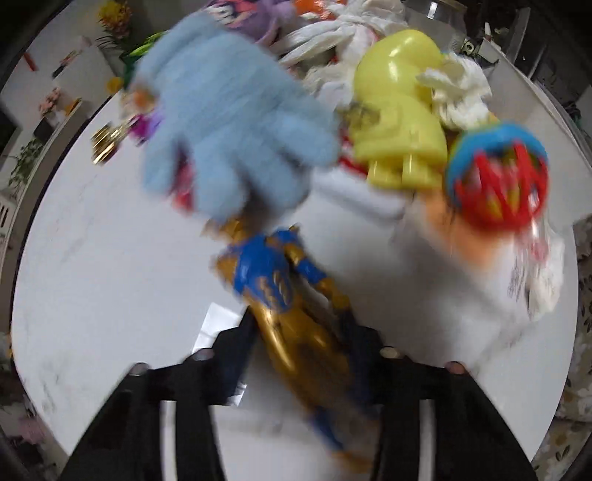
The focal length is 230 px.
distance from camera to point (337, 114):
106 millimeters
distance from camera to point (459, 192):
85 millimeters
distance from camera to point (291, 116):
102 millimeters
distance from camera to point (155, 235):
133 millimeters
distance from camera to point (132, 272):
127 millimeters
